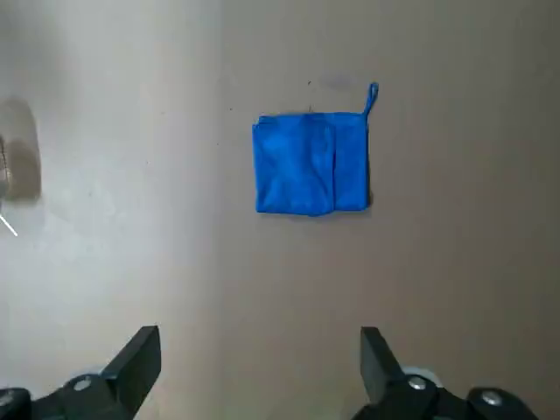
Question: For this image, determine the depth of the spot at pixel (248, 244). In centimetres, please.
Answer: roughly 54.5 cm

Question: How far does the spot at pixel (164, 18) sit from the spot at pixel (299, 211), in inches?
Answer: roughly 13.4 in

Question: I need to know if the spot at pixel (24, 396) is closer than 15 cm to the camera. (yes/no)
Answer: yes

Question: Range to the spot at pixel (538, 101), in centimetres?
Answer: roughly 48.3 cm

